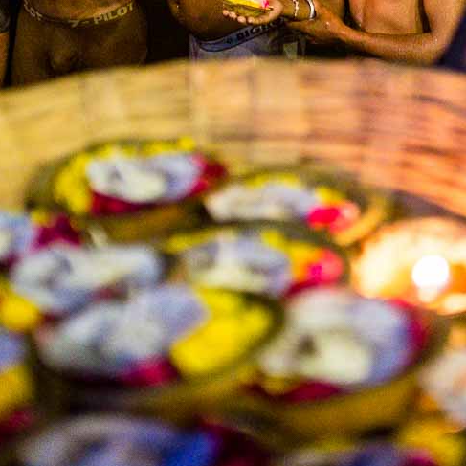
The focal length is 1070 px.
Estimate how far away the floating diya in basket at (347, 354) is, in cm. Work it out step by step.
Endpoints: (269, 341), (415, 400)
Physical span ~ 25.3 cm
Span in the image = sqrt((415 - 269)**2 + (400 - 341)**2) = 157 px
Depth = focal length * physical span / span in the image = 1070 * 25.3 / 157 = 172.4 cm
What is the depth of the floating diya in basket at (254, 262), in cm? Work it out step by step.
Endpoints: (165, 246), (344, 273)
Physical span ~ 34.1 cm
Span in the image = sqrt((344 - 165)**2 + (273 - 246)**2) = 181 px
Depth = focal length * physical span / span in the image = 1070 * 34.1 / 181 = 201.6 cm
